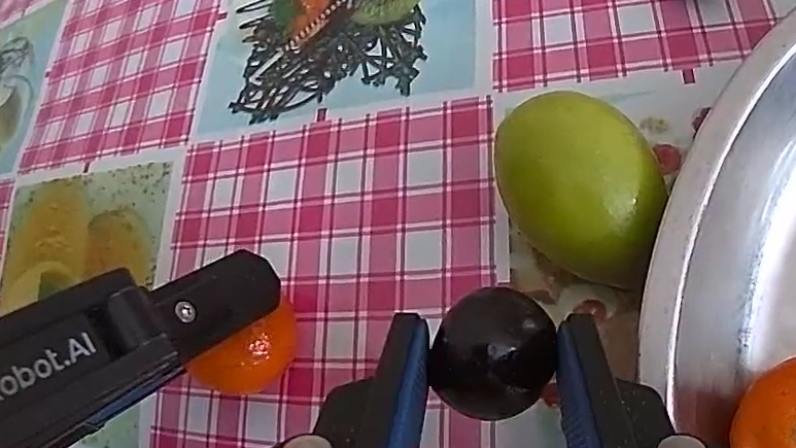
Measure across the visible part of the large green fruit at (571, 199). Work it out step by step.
Real size ≈ 4.3 cm
Edges: (552, 266), (601, 99)
Size in the image = √((601 - 552)² + (266 - 99)²) = 174 px
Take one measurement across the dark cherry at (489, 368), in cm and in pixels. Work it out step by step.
Real size ≈ 2.6 cm
Edges: (469, 416), (522, 293)
Size in the image = √((522 - 469)² + (416 - 293)²) = 134 px
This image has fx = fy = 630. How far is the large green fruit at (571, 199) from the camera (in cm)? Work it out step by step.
Depth = focal length × real size / size in the image = 630 × 4.3 / 174 = 15.6 cm
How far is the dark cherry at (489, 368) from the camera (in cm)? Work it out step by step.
Depth = focal length × real size / size in the image = 630 × 2.6 / 134 = 12.2 cm
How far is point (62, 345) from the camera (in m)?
0.08
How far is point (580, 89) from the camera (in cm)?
19.3
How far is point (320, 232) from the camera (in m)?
0.20
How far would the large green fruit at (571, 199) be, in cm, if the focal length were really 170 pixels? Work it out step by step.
Depth = focal length × real size / size in the image = 170 × 4.3 / 174 = 4.2 cm
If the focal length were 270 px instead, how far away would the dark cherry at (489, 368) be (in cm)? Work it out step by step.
Depth = focal length × real size / size in the image = 270 × 2.6 / 134 = 5.2 cm
